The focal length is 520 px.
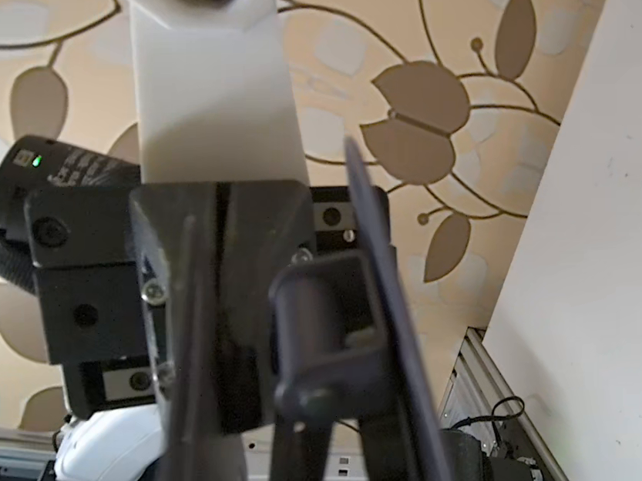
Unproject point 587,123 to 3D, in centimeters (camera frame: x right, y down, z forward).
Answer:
(33.3, -13.9, 60.3)

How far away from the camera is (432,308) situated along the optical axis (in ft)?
2.651

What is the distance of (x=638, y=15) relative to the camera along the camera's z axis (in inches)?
21.54

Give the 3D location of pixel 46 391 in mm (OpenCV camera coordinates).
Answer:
(-370, 205, 842)

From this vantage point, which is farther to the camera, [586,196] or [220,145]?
[586,196]

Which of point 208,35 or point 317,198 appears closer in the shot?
point 208,35

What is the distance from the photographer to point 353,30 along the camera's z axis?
27.69 inches

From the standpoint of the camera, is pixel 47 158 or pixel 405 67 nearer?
pixel 47 158

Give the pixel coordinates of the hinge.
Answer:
(321, 336)

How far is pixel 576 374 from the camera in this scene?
49.9 cm

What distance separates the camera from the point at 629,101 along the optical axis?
526mm

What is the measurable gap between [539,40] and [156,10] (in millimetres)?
664

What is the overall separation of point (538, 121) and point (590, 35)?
0.131 meters

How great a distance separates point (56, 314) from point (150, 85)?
72 mm

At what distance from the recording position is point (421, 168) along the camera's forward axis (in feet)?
2.448

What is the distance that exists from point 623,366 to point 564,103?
42.3 centimetres

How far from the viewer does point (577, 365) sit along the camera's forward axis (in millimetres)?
502

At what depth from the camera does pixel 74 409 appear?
0.195m
